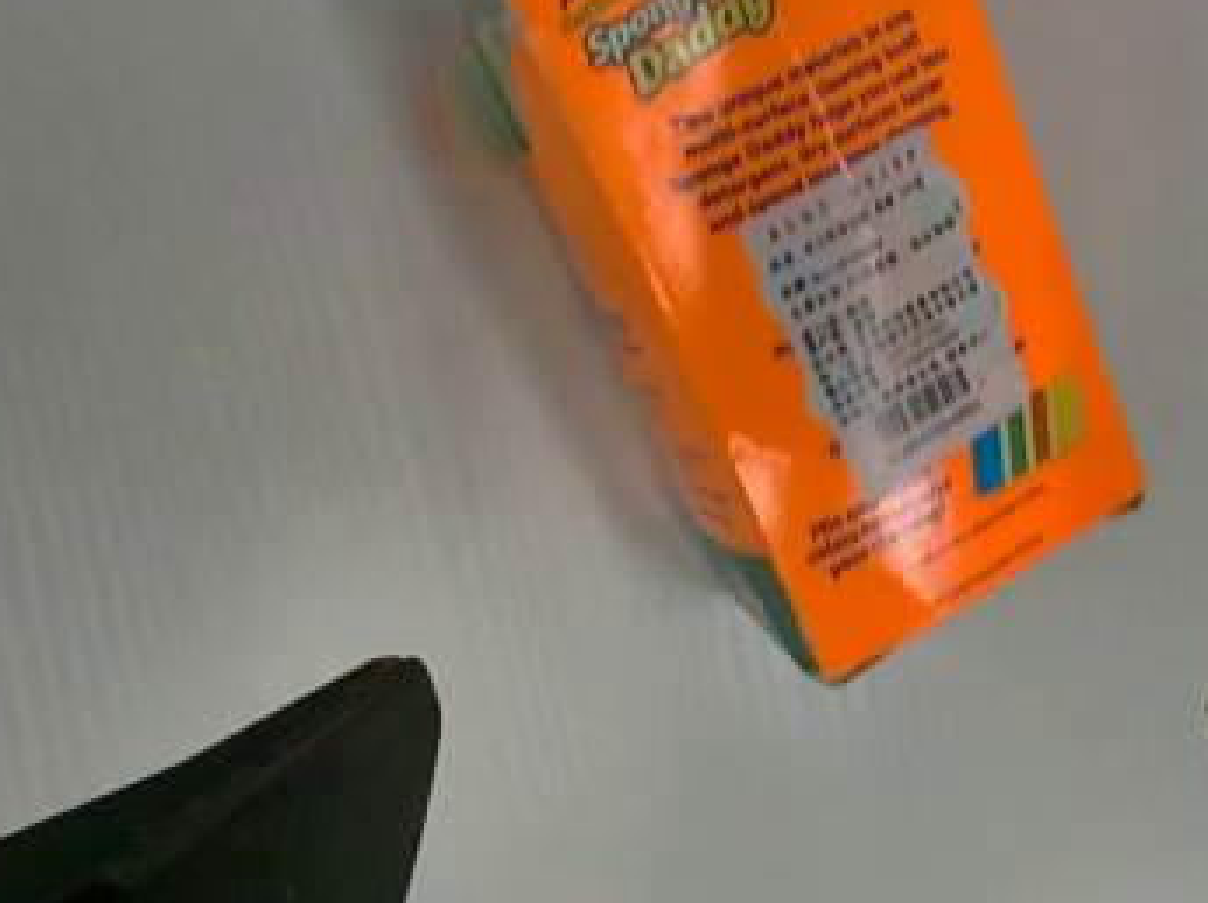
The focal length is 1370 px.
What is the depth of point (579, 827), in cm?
27.0
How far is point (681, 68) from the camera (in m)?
0.19
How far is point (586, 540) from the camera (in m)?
0.26
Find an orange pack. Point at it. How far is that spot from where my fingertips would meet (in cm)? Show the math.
Where the fingertips would meet: pixel (818, 693), depth ≈ 14.9 cm
Orange pack: pixel (779, 162), depth ≈ 20.0 cm
Ahead = object depth − fingertip depth = 20.0 − 14.9 = 5.1 cm
Right of the fingertips ≈ -0.5 cm
Down from the fingertips ≈ -7.1 cm
Straight-line distance = √(ahead² + right² + down²) = √(5.1² + (-0.5)² + (-7.1)²) = 8.8 cm
